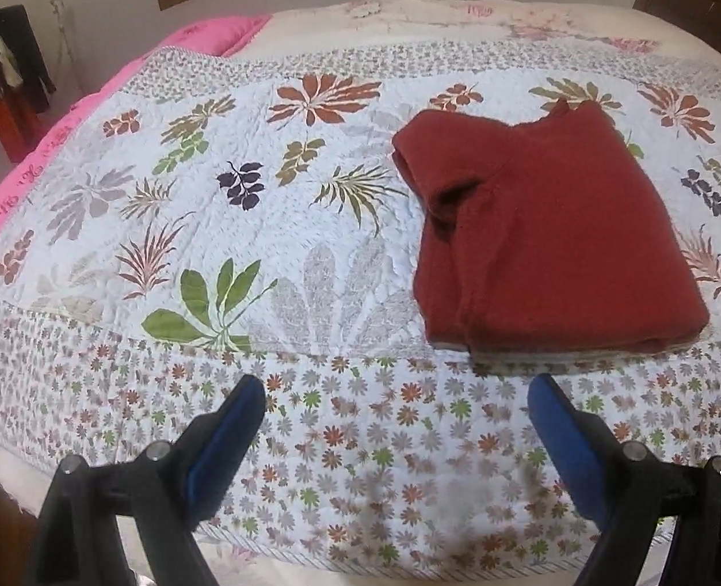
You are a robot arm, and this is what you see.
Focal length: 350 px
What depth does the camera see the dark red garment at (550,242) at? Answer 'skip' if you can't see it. ~0.213 m
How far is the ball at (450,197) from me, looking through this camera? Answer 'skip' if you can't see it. skip
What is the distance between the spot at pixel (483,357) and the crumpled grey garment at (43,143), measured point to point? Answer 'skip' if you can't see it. skip
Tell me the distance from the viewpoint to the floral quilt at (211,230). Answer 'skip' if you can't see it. ~0.338 m
